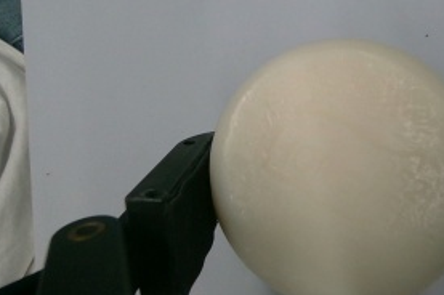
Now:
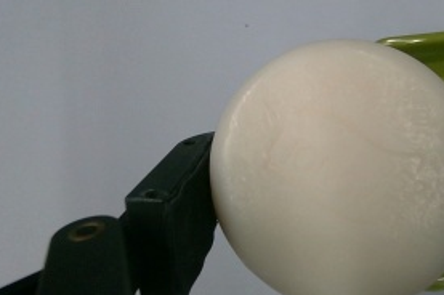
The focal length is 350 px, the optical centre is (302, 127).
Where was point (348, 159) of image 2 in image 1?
moved
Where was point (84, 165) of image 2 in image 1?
[169, 30]
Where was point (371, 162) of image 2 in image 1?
moved
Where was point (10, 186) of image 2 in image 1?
[63, 58]
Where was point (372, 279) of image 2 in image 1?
moved
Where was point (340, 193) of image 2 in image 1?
moved
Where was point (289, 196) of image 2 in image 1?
moved
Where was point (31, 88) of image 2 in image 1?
out of view
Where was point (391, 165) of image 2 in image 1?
moved
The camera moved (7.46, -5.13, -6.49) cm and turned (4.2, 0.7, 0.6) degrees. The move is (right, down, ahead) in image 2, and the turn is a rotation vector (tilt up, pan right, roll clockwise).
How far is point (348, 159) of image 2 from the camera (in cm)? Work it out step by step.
Same point in image 1: it moved, so can't triangulate
Estimated depth: about 6.3 cm
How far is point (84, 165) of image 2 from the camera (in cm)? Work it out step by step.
Same point in image 1: (169, 30)
Lens distortion: small
With the camera's turn undone = (169, 30) rotated by (-4.2, -0.7, -0.6) degrees = (166, 58)
Disparity in y = 58 - 165 = -107 px
Pixels from centre = 58 - 127 = -69 px
Depth = (focal length * move down - pixels from centre * move ahead) / disparity = (350 * (-5.13) - (-69) * (-6.49)) / (-107) = (-1795.5 - 447.81) / (-107) = -2243.31 / (-107) = 21.0 cm
